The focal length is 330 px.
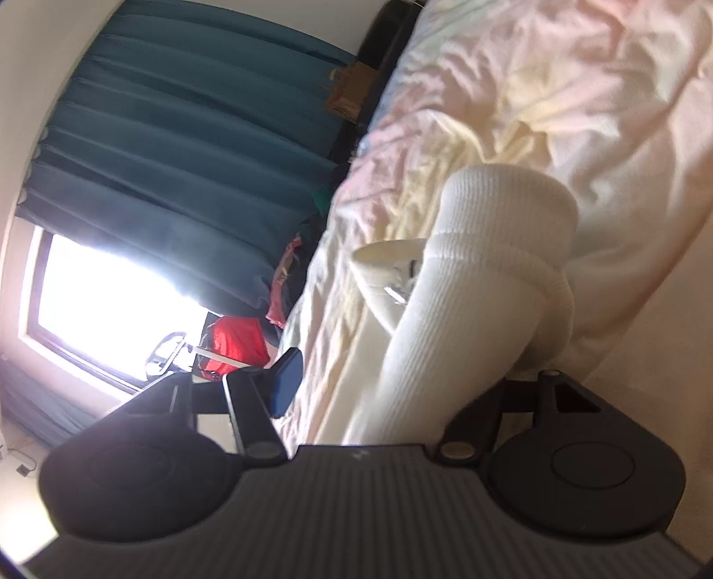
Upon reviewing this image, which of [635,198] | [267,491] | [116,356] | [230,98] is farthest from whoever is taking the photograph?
[116,356]

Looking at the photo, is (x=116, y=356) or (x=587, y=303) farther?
(x=116, y=356)

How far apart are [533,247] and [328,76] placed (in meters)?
1.89

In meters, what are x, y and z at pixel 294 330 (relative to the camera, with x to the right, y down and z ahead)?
(-0.135, 0.104, 0.639)

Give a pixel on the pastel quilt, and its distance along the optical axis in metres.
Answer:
[579,89], 0.143 metres

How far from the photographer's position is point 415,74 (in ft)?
1.64

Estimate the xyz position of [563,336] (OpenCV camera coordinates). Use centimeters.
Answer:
(6.4, 1.9, 9.1)

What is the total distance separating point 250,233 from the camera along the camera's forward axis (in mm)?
1597

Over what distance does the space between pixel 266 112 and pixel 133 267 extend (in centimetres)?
107.3

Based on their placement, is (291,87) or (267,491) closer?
(267,491)

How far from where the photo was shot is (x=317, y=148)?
1.62m

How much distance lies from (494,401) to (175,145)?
1.83m

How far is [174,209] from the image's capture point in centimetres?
148.3

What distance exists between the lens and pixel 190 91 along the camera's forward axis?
140.9 centimetres

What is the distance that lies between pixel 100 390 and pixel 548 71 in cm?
243.2

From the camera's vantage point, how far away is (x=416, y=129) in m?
0.40

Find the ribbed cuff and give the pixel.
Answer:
(504, 223)

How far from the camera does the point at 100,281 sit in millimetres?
1556

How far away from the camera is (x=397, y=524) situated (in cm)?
3.9
